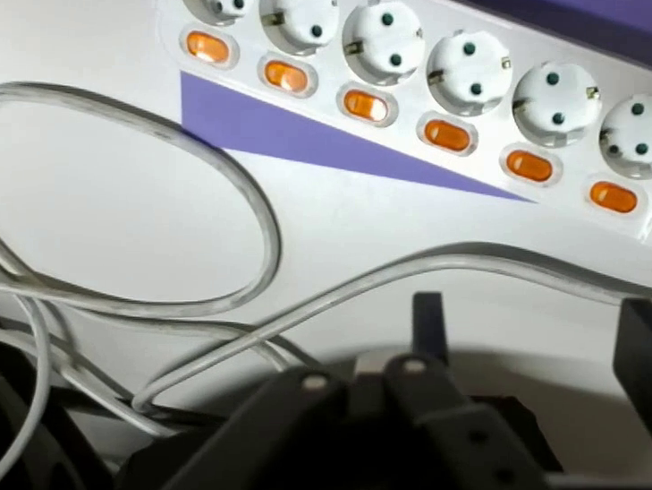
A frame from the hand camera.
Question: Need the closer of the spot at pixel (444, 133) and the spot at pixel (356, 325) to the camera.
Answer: spot at pixel (444, 133)

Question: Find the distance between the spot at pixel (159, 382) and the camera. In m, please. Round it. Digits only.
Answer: 0.45

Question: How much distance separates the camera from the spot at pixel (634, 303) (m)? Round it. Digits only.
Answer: 0.15

